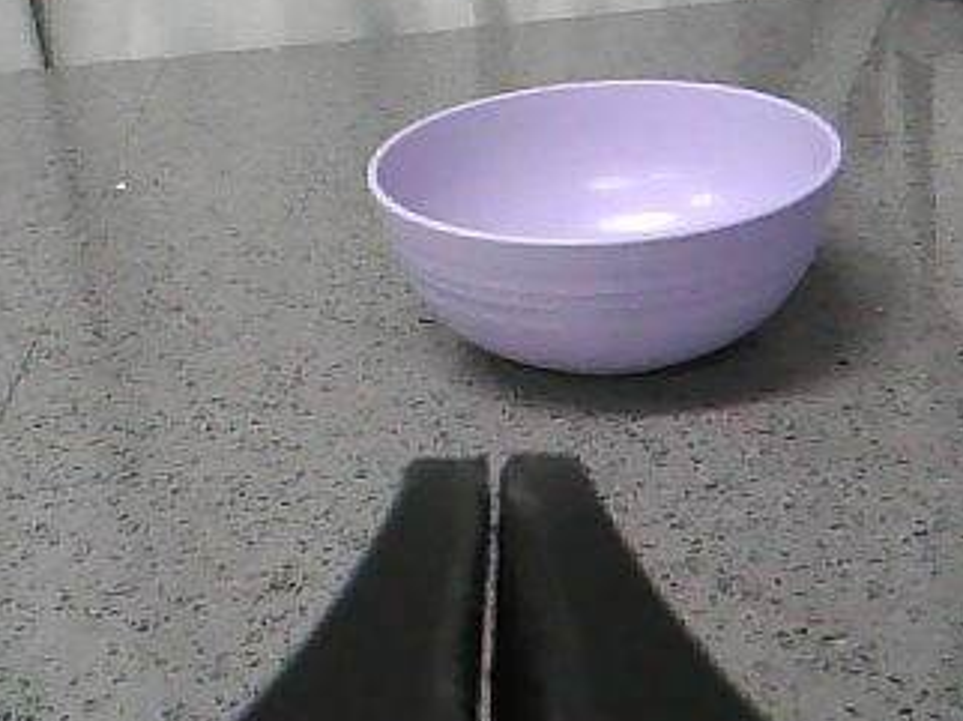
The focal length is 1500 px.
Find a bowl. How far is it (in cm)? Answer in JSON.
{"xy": [503, 210], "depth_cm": 47.6}
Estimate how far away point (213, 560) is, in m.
0.36
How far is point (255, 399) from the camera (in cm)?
43.1
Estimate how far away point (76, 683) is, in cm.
31.8
